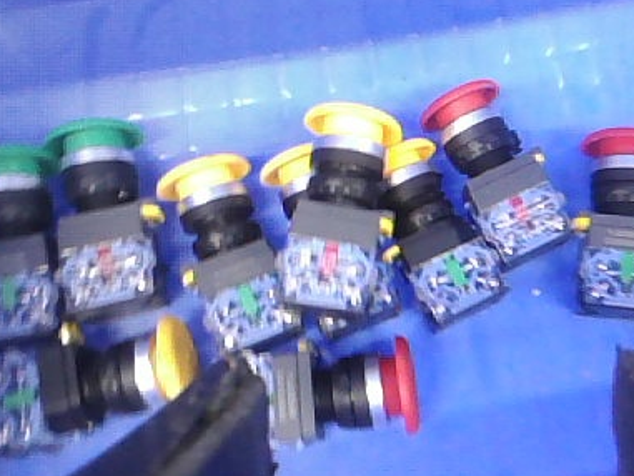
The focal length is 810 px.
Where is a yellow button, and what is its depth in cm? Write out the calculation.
Location: (227, 167)
Opposite edges: (157, 189), (245, 159)
Size in pixels = sqrt((245 - 157)^2 + (189 - 159)^2) = 93 px
Actual size ≈ 3.7 cm
Distance from the camera = focal length * actual size / size in pixels = 810 * 3.7 / 93 = 32.2 cm
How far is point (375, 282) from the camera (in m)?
0.30
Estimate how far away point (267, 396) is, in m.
0.11
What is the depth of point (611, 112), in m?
0.37
